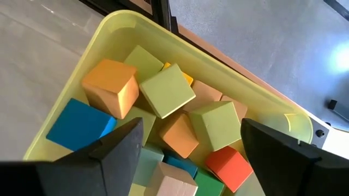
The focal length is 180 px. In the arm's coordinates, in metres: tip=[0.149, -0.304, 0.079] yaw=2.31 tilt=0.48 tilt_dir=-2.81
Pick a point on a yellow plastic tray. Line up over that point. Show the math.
Yellow plastic tray: pixel (256, 98)
Going straight down, the gripper lands at: (175, 124)
Error right in the image ≈ 0.069 m
Error up in the image ≈ 0.022 m
Image right, in the arm's axes = (cos(yaw), sin(yaw)) = (cos(2.31), sin(2.31)) = (-0.674, 0.739)
Image up, in the arm's axes = (-sin(yaw), cos(yaw)) = (-0.739, -0.674)
Move = error right · image right + error up · image up = 0.069 · (-0.674, 0.739) + 0.022 · (-0.739, -0.674) = (-0.063, 0.036) m
New position = tip + move = (0.149, -0.304) + (-0.063, 0.036) = (0.086, -0.268) m
Length of the move = √((-0.063)² + 0.036²) = 0.073 m
Lined up to begin with (within 0.02 m)? 0.073 ≥ 0.02, so no
